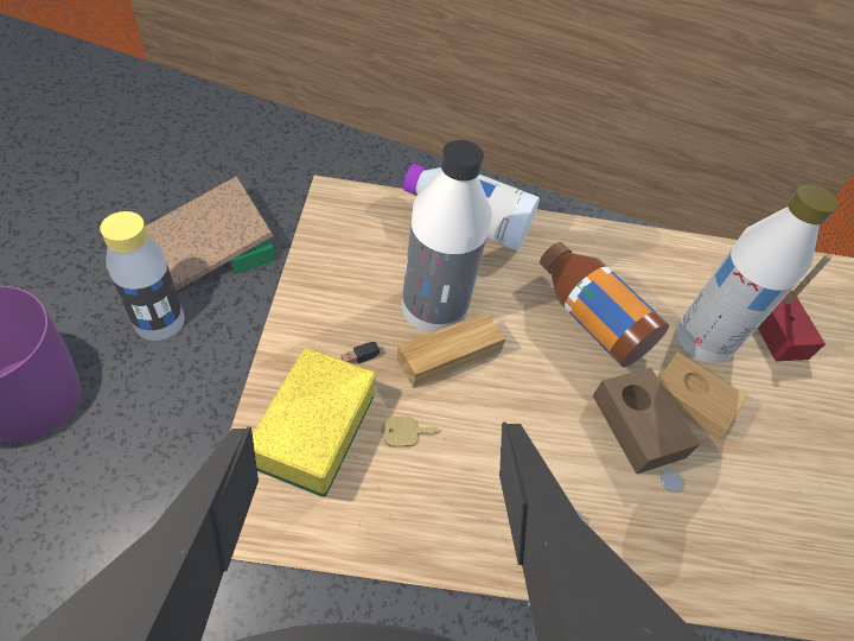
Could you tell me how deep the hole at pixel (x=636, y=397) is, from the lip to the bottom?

1.8 centimetres

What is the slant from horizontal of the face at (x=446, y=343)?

0 degrees

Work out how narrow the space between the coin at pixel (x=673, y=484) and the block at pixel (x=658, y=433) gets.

0.5 centimetres

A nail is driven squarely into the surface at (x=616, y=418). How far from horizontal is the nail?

1 degree

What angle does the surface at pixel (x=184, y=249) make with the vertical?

73 degrees

